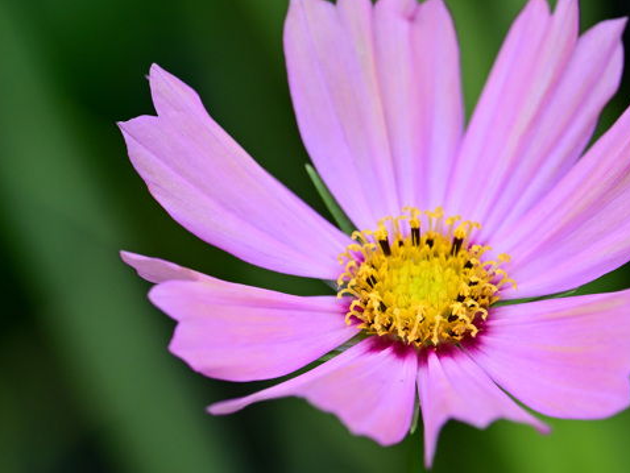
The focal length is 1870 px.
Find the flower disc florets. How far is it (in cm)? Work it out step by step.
Location: (421, 278)
Edge pixels: (340, 274), (510, 282)
Size in pixels = sqrt((510 - 340)**2 + (282 - 274)**2) = 170 px
True size ~ 1.9 cm
Depth = focal length * true size / size in pixels = 1870 * 1.9 / 170 = 20.9 cm
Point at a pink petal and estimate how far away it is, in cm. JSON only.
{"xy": [376, 95], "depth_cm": 20.7}
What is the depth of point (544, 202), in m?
0.206
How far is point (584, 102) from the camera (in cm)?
19.9
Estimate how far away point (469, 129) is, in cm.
21.1
